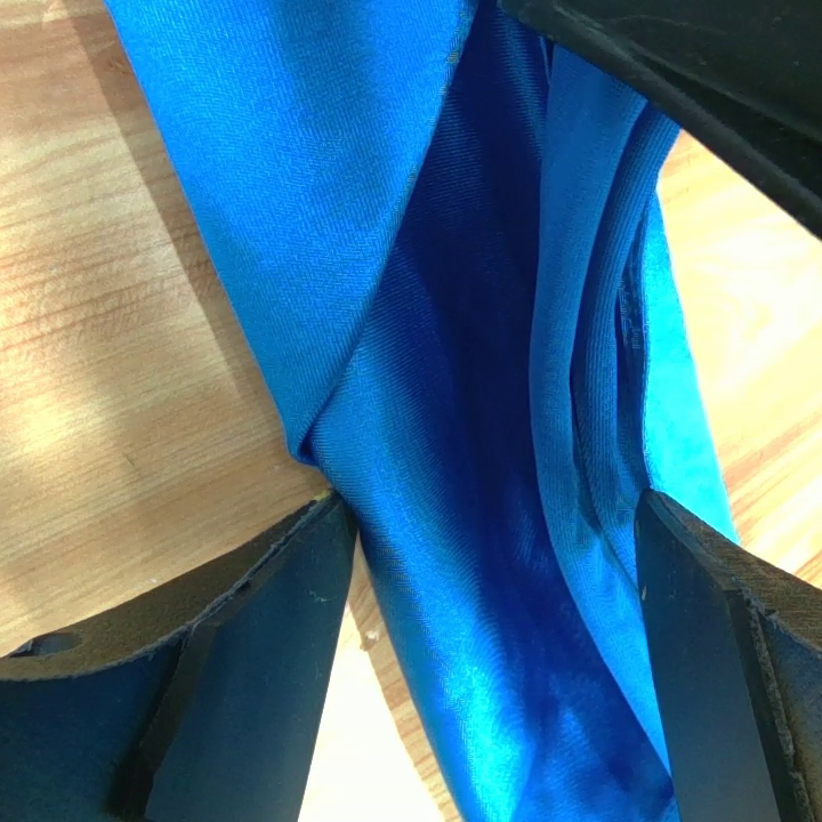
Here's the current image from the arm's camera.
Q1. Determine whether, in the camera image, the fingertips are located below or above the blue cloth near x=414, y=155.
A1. below

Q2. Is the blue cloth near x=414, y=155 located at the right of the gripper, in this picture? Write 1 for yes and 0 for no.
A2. 0

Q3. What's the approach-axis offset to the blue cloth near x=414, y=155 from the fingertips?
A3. 0.032 m

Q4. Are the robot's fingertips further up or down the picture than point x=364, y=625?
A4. up

